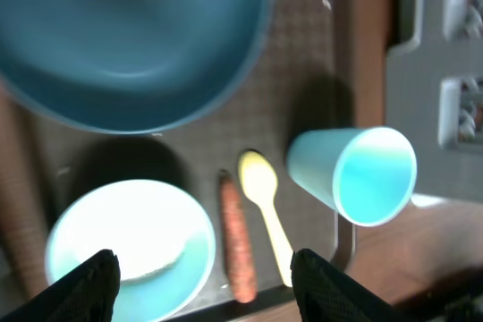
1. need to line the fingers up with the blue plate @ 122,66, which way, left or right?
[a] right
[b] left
[b]
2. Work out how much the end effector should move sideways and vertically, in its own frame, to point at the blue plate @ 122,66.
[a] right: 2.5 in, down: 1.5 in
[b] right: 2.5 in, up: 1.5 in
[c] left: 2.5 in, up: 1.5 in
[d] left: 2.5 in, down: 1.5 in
[c]
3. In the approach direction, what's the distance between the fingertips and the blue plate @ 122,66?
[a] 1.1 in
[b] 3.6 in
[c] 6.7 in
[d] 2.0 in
[c]
